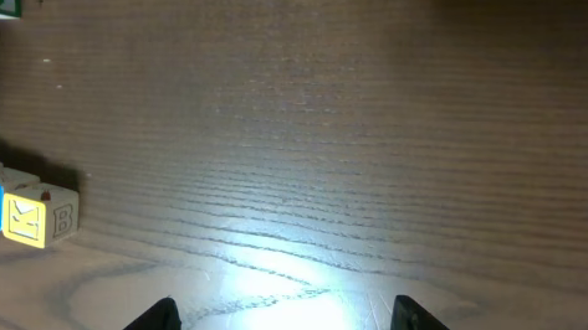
which one closer to camera, the spot at (344, 10) or the spot at (199, 231)?
The spot at (344, 10)
Identify the one closer to the camera: the spot at (519, 230) or the spot at (65, 180).
The spot at (519, 230)
What's the straight distance from the spot at (154, 103) over to the spot at (199, 231), in cm?
~8.2 centimeters
What's the depth to the spot at (246, 139), in cm?
~23.3 centimeters
Depth to the spot at (154, 103), please. Answer in cm.
~24.0 centimeters
